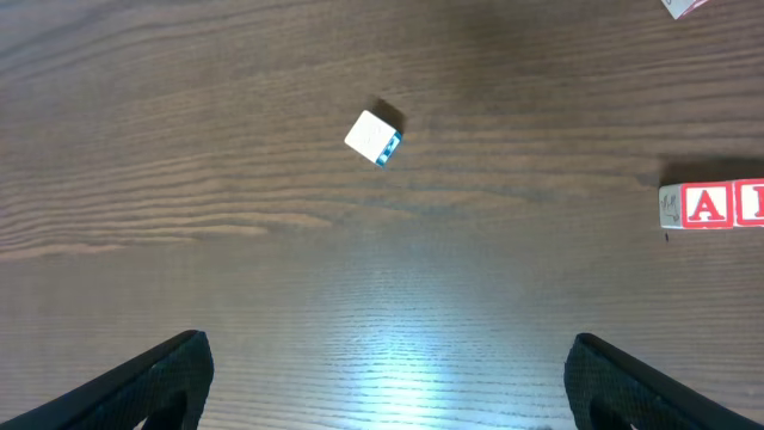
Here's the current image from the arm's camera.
What's the distance between the gripper's fingertips and the block @ 373,137 (m)? Digits only.
0.222
